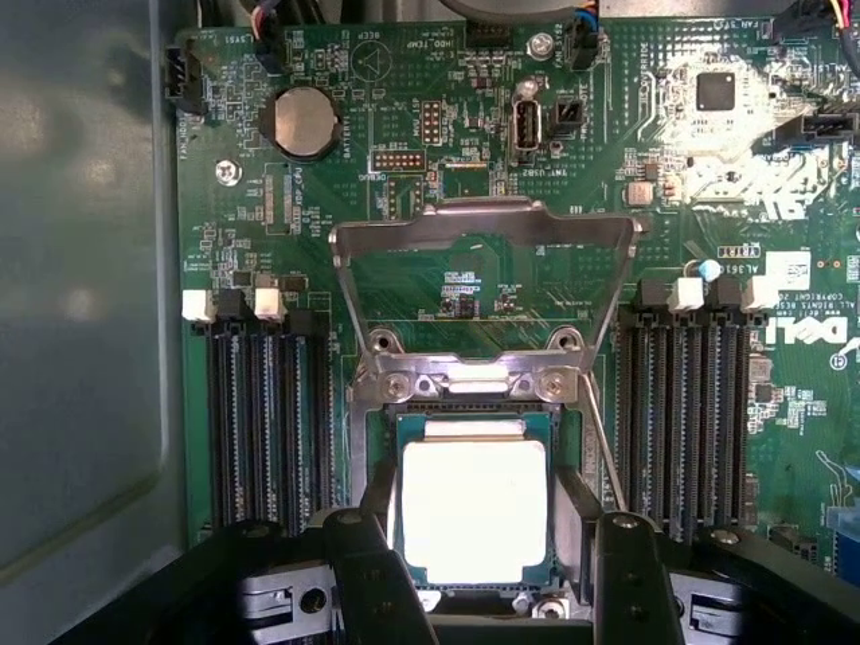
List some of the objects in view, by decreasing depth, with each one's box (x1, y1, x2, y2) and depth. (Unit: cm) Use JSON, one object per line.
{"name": "black RAM slot", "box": [249, 333, 271, 520], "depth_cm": 16.1}
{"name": "black RAM slot", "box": [230, 328, 257, 521], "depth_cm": 16.1}
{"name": "black RAM slot", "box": [206, 328, 232, 529], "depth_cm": 16.0}
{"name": "metal screw", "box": [215, 160, 242, 187], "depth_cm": 16.0}
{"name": "black RAM slot", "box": [615, 328, 636, 503], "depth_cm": 15.8}
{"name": "metal screw", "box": [386, 374, 410, 399], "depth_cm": 15.6}
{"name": "black RAM slot", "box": [699, 325, 720, 525], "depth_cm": 15.6}
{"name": "black RAM slot", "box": [648, 327, 671, 527], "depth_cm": 15.6}
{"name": "black RAM slot", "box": [664, 327, 688, 539], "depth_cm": 15.6}
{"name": "black RAM slot", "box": [628, 328, 650, 512], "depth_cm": 15.6}
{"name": "green computer motherboard", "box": [176, 19, 860, 571], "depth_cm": 15.5}
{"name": "black RAM slot", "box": [731, 327, 751, 524], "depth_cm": 15.5}
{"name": "black RAM slot", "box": [681, 327, 703, 544], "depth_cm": 15.5}
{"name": "black RAM slot", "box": [715, 324, 746, 525], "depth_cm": 15.5}
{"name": "black square chip", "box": [696, 73, 735, 112], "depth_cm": 15.4}
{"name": "metal screw", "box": [527, 32, 555, 62], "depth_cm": 15.4}
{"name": "black USB port", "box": [164, 40, 207, 116], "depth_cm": 15.1}
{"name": "metal screw", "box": [711, 529, 740, 546], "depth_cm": 9.9}

